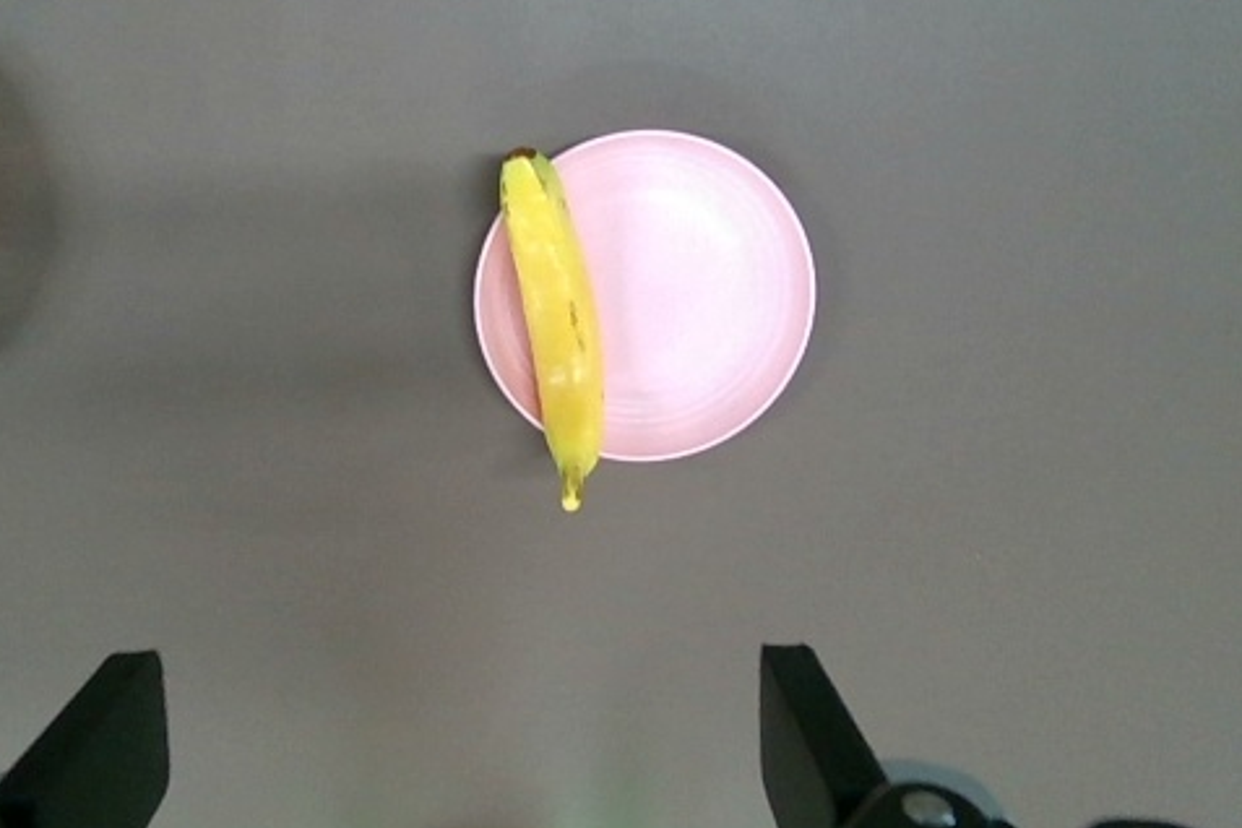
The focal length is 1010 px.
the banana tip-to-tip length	183 millimeters
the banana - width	40 millimeters
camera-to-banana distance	549 millimeters
